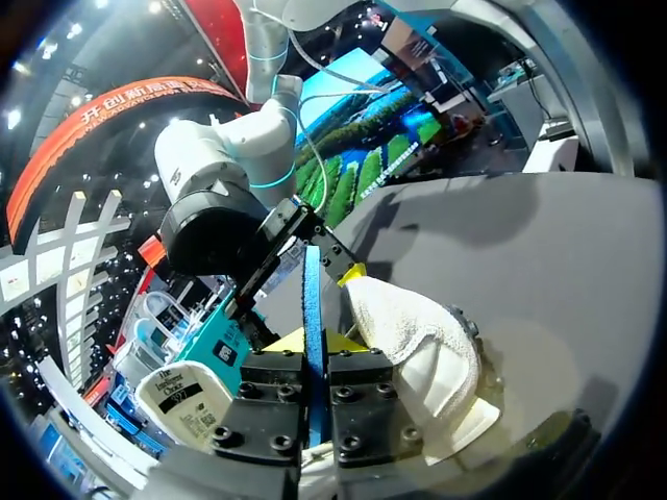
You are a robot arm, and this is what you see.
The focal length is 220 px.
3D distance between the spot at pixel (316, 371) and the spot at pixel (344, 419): 30 mm
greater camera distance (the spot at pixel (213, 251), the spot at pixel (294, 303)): The spot at pixel (294, 303)
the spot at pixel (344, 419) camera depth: 54 mm
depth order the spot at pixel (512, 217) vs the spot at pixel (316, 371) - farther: The spot at pixel (512, 217)
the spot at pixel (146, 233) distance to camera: 5256 mm
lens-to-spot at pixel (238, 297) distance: 198 mm
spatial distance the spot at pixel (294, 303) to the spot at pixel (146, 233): 7302 mm
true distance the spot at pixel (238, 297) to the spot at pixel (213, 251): 63 mm
